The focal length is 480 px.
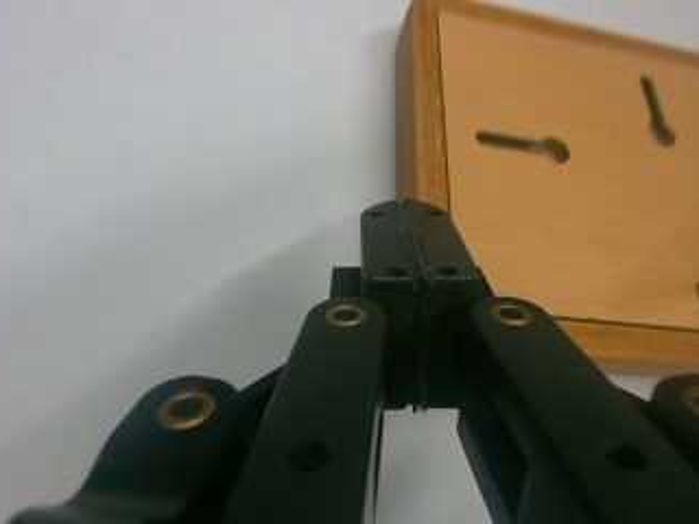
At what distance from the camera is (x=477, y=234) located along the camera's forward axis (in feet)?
0.453

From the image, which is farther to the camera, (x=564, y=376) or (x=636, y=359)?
(x=636, y=359)

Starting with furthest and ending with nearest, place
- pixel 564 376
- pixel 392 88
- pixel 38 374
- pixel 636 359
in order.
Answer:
1. pixel 392 88
2. pixel 636 359
3. pixel 38 374
4. pixel 564 376

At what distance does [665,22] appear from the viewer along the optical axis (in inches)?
8.51

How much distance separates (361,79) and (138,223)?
0.088m

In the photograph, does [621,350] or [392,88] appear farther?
[392,88]

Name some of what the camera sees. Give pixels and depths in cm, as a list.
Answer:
- board [617, 197]: 16.1 cm

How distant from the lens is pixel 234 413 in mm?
61

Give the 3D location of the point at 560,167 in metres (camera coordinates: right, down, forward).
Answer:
(0.073, -0.033, 0.160)

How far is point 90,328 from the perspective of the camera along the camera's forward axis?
0.114 meters

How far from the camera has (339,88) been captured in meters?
0.160

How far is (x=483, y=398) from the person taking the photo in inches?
2.95

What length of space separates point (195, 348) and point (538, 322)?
81 millimetres

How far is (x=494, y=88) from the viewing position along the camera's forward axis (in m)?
0.165

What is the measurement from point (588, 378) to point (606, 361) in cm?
7.8

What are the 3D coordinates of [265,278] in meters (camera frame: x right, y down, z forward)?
(-0.022, 0.004, 0.128)

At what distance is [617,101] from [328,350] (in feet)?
0.548

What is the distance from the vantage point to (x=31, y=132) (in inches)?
5.19
